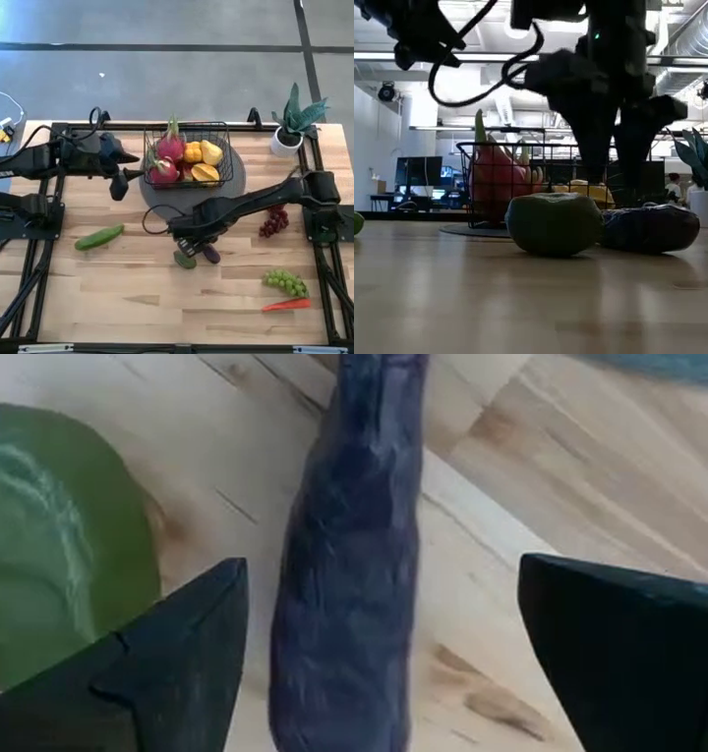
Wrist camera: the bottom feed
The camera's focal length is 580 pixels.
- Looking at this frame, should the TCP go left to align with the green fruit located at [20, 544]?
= yes
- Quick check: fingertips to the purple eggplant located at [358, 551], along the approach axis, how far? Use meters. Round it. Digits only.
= 0.02
